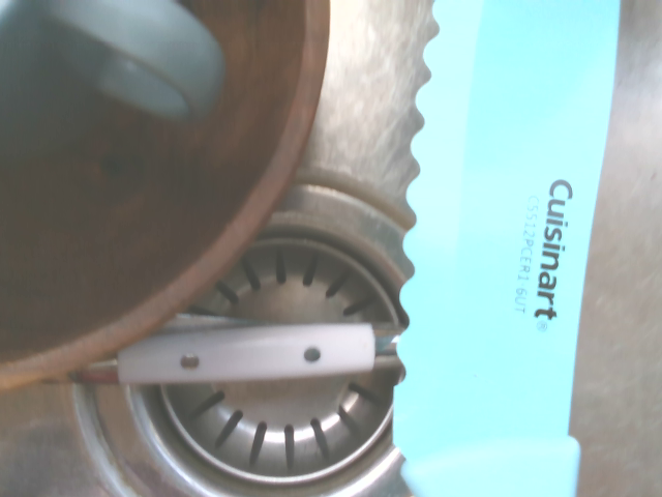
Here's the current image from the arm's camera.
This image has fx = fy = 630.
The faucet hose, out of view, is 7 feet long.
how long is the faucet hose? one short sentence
The faucet hose is 7 feet long.

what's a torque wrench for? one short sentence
A torque wrench tightens a fastener to a specific torque.

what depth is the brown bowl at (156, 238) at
18.0 centimetres

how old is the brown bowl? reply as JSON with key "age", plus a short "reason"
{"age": null, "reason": "can't tell the bowl's age from a photo"}

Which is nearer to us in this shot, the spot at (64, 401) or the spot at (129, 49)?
the spot at (129, 49)

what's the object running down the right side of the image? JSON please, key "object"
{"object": "turquoise serrated knife"}

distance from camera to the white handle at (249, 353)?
17.9 centimetres

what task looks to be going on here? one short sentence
It looks like kitchenware is being handled or cleared in a sink, probably for washing up.

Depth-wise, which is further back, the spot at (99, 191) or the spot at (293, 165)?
the spot at (99, 191)

